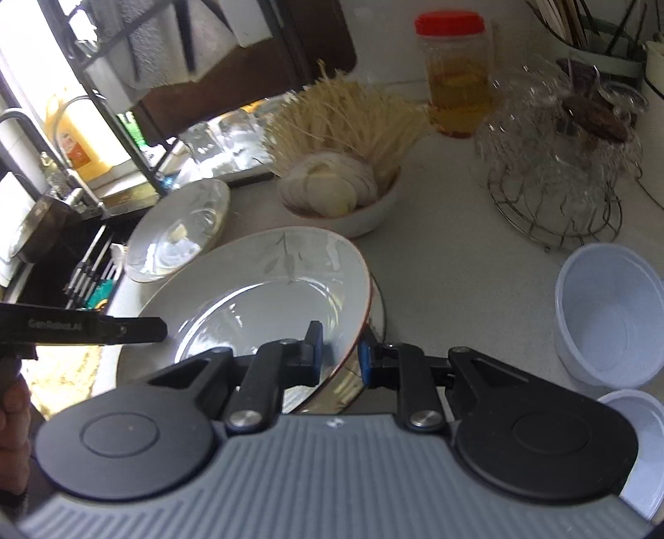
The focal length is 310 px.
(1) From this vantage point, how far off is the jar lid at pixel (448, 23)? Reply in plain English.
Solution: The jar lid at pixel (448, 23) sits 27.1 cm from the camera.
(2) How much distance separates the camera from the spot at pixel (539, 271)? Reply in plain English.
Solution: The image puts the spot at pixel (539, 271) at a depth of 23.4 cm.
(3) Check whether the distance from the camera to the spot at pixel (443, 223) is below 10 cm.
Solution: No
(4) From where the camera stands, is the spot at pixel (160, 321) or the spot at pixel (291, 138) closer? Reply in plain English.
Solution: Between the spot at pixel (160, 321) and the spot at pixel (291, 138), the one more in the foreground is the spot at pixel (160, 321).
(5) Say how far the jar lid at pixel (448, 23) is from the spot at pixel (198, 334). Reply in plain English.
Solution: Going straight from the jar lid at pixel (448, 23) to the spot at pixel (198, 334) covers 41.4 cm.
